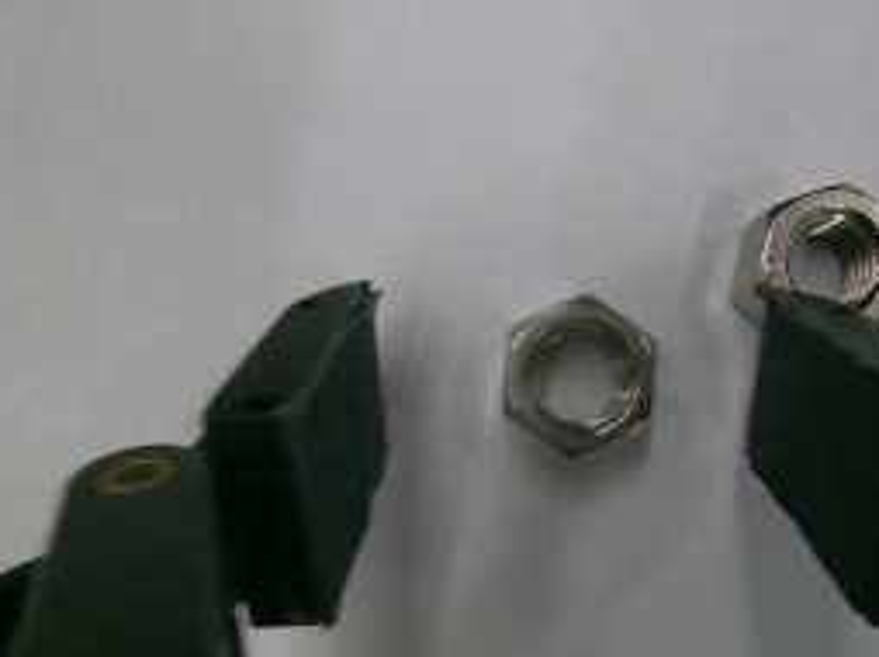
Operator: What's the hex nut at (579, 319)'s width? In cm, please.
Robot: 2.1
